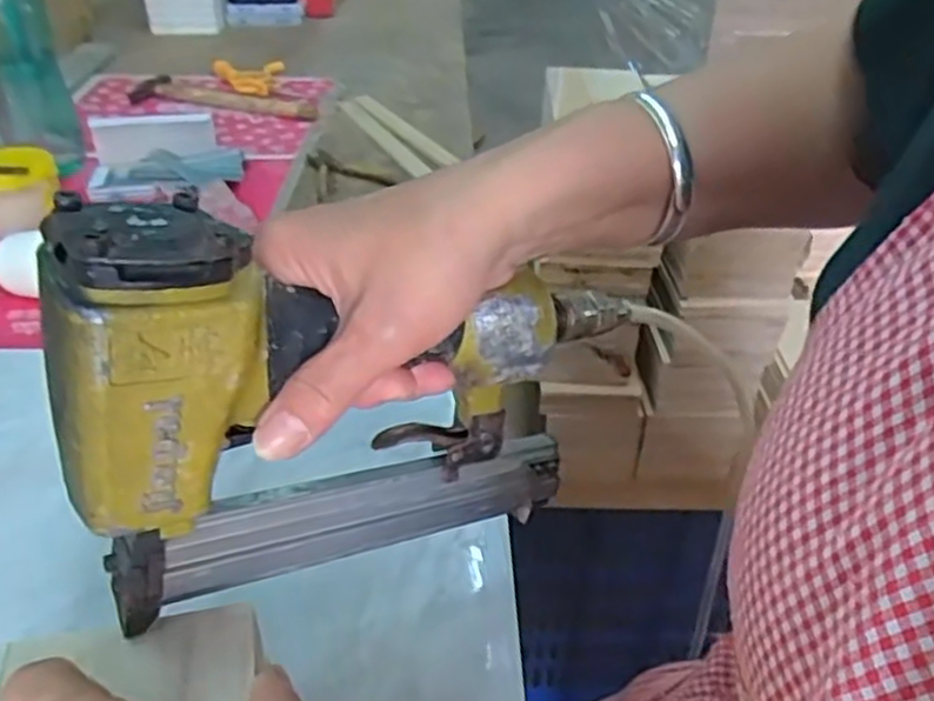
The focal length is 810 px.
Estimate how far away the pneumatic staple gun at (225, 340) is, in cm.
32.2
